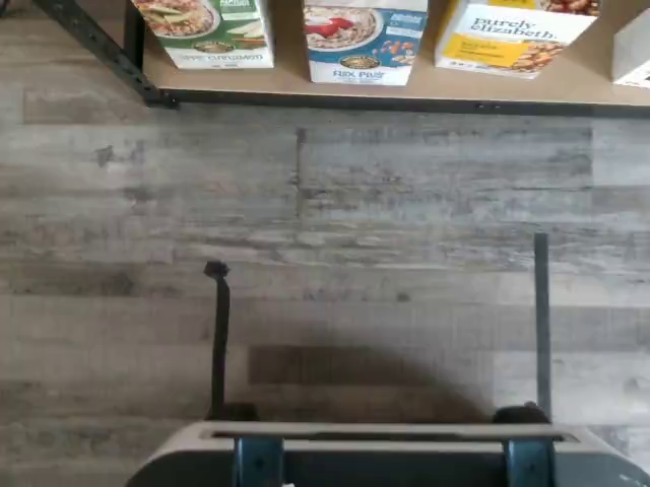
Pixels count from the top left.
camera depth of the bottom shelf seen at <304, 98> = 84.0 cm.
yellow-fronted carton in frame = Yes.
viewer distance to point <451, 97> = 81.2 cm.
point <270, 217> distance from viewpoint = 88.8 cm.
